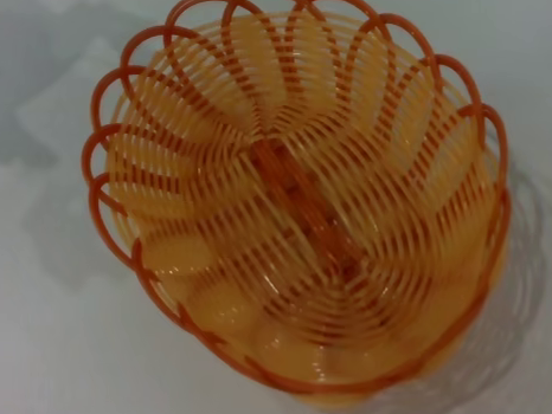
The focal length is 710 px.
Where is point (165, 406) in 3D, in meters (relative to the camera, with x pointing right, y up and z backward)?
(-0.043, -0.077, -0.279)

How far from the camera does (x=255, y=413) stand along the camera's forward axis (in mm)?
269

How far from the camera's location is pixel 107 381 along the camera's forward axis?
0.291 metres

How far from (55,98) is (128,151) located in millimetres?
125

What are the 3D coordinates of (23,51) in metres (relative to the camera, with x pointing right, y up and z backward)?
(-0.143, 0.088, -0.420)

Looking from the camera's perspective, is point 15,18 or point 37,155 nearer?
point 37,155

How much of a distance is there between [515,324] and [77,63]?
0.272m

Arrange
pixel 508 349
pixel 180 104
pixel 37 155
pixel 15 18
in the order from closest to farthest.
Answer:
pixel 508 349 → pixel 180 104 → pixel 37 155 → pixel 15 18

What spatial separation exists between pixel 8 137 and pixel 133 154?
12.6 centimetres

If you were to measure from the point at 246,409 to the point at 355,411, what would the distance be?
41 millimetres

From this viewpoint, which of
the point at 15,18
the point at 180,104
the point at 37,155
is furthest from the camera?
the point at 15,18

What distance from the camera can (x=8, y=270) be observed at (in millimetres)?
335

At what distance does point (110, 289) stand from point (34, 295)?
3.5 cm

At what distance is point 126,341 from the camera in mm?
299

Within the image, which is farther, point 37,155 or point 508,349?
point 37,155

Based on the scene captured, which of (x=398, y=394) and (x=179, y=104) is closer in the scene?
(x=398, y=394)

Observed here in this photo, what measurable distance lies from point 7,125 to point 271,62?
158 mm

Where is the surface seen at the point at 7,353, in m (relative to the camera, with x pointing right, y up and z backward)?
(-0.112, -0.062, -0.309)

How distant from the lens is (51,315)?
0.315m

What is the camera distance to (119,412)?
11.12 inches

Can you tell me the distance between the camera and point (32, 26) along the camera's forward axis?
1.412ft

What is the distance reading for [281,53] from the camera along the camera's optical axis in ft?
1.031

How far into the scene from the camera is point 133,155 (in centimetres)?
28.9
